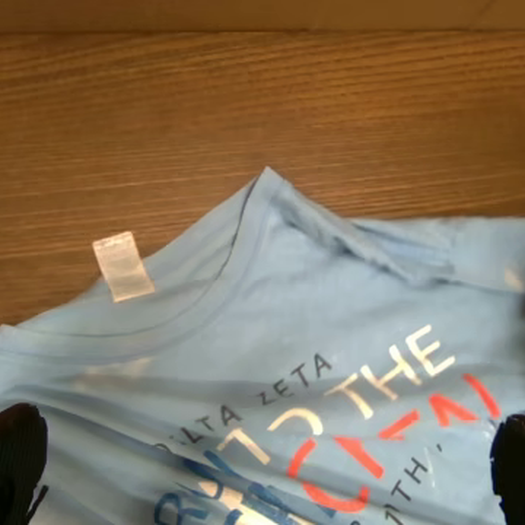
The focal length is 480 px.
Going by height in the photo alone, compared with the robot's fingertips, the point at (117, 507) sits lower.
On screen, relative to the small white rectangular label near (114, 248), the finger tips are lower.
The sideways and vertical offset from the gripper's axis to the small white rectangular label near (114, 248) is 106 mm to the left and 60 mm down.
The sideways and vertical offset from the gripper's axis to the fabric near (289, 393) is 12 mm to the right and 146 mm down.
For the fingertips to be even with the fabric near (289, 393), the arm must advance 178 mm.
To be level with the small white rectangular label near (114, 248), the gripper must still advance 221 mm.
